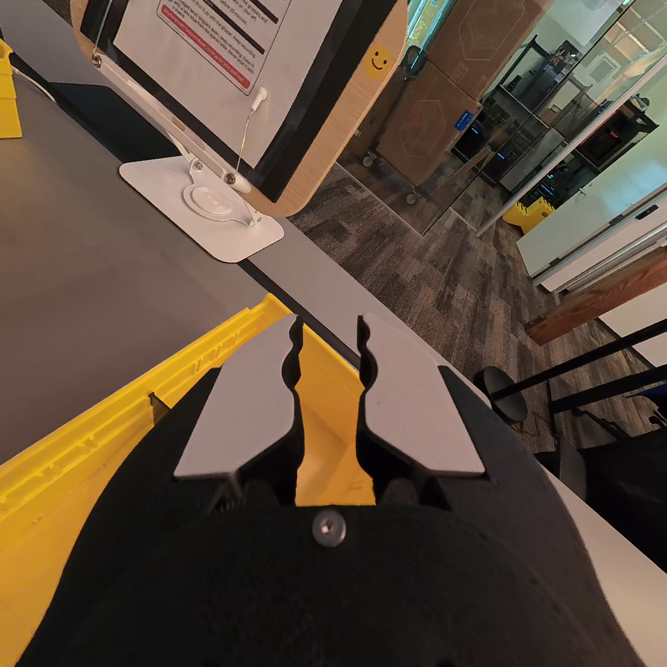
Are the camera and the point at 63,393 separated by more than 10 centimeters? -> yes
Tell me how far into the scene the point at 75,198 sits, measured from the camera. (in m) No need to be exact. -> Close to 0.36 meters.
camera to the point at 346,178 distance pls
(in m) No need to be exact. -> That's 2.54 meters.
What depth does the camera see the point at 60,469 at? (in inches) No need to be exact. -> About 8 inches from the camera.
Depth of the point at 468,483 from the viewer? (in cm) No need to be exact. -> Close to 6 centimeters.
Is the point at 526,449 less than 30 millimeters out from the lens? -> no
